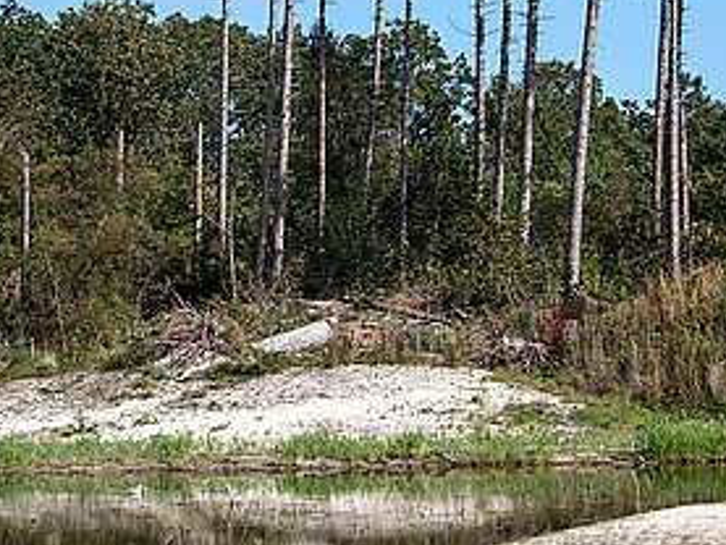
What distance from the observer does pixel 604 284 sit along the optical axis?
28701 mm

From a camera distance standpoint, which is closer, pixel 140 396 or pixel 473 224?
pixel 140 396

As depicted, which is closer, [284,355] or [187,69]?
[284,355]

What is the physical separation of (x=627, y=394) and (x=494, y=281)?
25.6ft

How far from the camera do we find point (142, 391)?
2538 centimetres

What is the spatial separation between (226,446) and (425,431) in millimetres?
2893

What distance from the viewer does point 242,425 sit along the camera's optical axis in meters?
21.6

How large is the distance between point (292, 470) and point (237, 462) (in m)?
0.94

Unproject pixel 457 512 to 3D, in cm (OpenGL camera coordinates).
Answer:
(93, -238, -1373)

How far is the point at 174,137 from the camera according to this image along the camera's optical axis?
6442 centimetres

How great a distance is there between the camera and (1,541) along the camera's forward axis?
13.0 meters

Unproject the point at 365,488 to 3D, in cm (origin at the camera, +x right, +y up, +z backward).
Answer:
(2, -252, -1606)

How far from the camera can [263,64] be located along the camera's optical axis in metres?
78.2

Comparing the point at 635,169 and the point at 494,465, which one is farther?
the point at 635,169

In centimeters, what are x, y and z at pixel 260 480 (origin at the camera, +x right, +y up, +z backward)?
(-130, -262, -1723)

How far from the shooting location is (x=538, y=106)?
193 ft

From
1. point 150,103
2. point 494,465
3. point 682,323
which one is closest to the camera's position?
point 494,465

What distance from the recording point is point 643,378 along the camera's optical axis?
71.3 feet

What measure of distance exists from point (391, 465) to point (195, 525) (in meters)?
4.93

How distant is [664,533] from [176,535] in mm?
4584

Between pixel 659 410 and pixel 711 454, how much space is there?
3.34 metres

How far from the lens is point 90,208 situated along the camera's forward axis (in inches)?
1662

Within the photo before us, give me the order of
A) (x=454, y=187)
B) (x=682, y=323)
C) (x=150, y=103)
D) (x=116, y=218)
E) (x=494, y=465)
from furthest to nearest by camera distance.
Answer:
(x=150, y=103) → (x=454, y=187) → (x=116, y=218) → (x=682, y=323) → (x=494, y=465)
